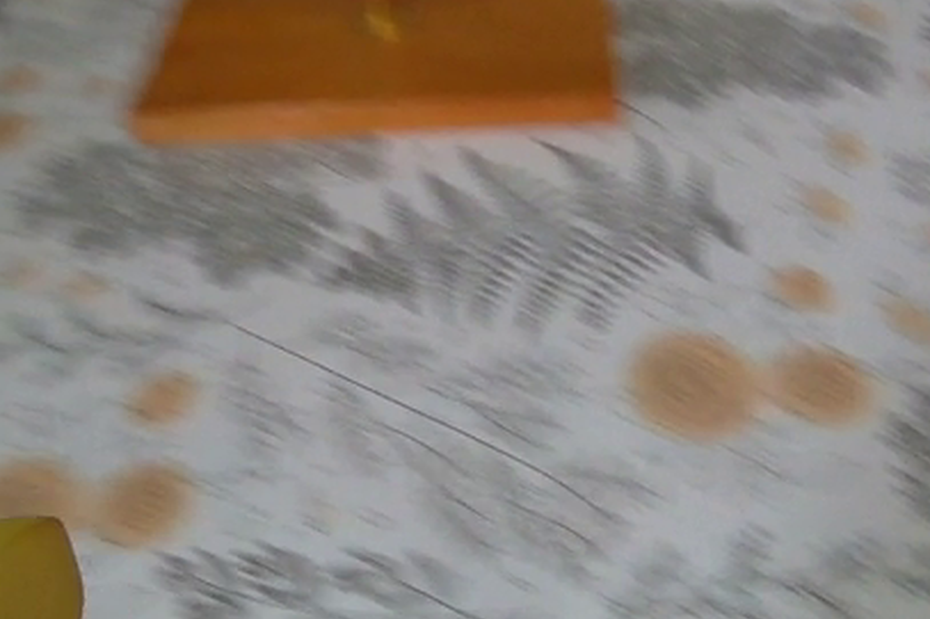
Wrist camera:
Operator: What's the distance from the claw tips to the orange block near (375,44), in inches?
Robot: 13.1 inches.
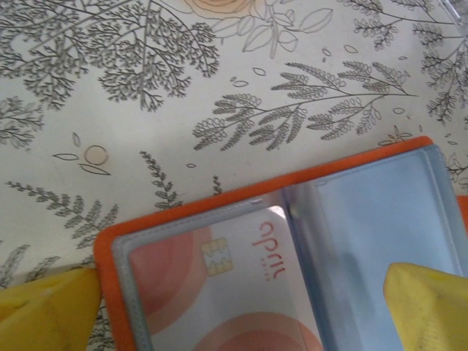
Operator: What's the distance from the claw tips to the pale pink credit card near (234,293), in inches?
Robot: 0.6 inches.
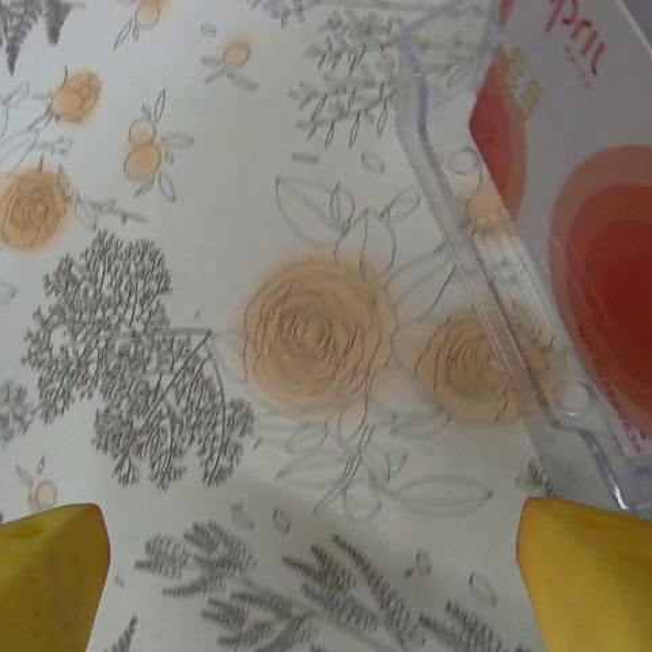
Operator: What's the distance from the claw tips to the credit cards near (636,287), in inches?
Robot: 2.8 inches.
